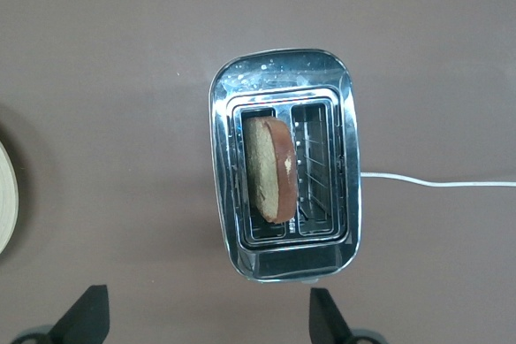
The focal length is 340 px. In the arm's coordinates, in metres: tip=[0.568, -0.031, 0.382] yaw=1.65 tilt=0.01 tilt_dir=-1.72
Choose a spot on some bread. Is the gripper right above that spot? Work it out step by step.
Bread: pixel (270, 167)
Spot straight below the gripper: (226, 205)
Gap right in the picture ≈ 0.045 m
Gap up in the picture ≈ 0.045 m
Picture right, in the arm's axes = (cos(yaw), sin(yaw)) = (cos(1.65), sin(1.65)) = (-0.079, 0.997)
Picture up, in the arm's axes = (-sin(yaw), cos(yaw)) = (-0.997, -0.079)
Move = gap right × picture right + gap up × picture up = 0.045 × (-0.079, 0.997) + 0.045 × (-0.997, -0.079) = (-0.048, 0.041) m
Goal = tip + move = (0.568, -0.031) + (-0.048, 0.041) = (0.520, 0.010) m
Distance to move = √((-0.048)² + 0.041²) = 0.063 m
Lined up (within 0.02 m)? 0.063 ≥ 0.02, so no
